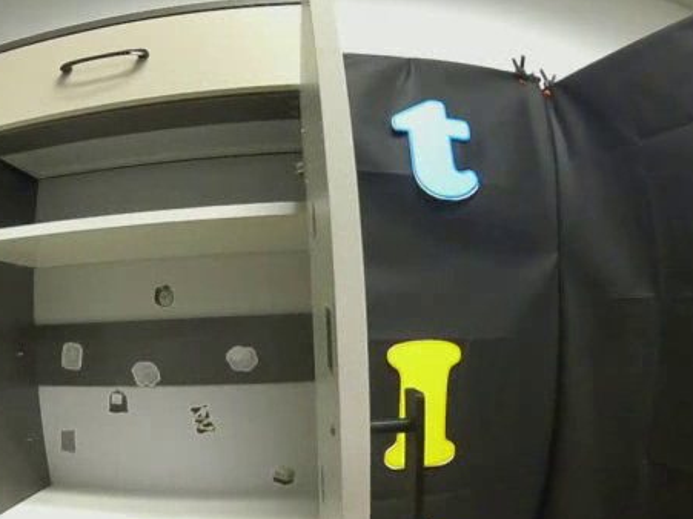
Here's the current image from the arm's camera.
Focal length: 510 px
<question>How far into the scene is the drawer at [120, 83], counting from the camera? Tell me briefly.</question>
<answer>Approximately 466 millimetres.</answer>
<question>How far is the point at [466, 263] from where the picture was taken? Tell me briefly.</question>
<answer>935 millimetres from the camera.</answer>
<question>The point at [163, 252] vs the point at [446, 380], which is nearer the lens? Tell me briefly.</question>
<answer>Going with the point at [163, 252].</answer>
<question>what's the gap in depth from the point at [109, 86] to the point at [96, 462]
Answer in a sentence.</question>
<answer>The point at [96, 462] sits 173 millimetres further back.</answer>
<question>What distance separates the point at [515, 264] from the camera? Answer in a sentence.</question>
<answer>It's about 945 millimetres away.</answer>
<question>Give me the depth of the point at [492, 271]. Answer in a sentence.</question>
<answer>I'd say 938 millimetres.</answer>
<question>What distance is there between the drawer at [120, 83] and the point at [515, 264]? Answer in a sentence.</question>
<answer>I get 782 millimetres.</answer>
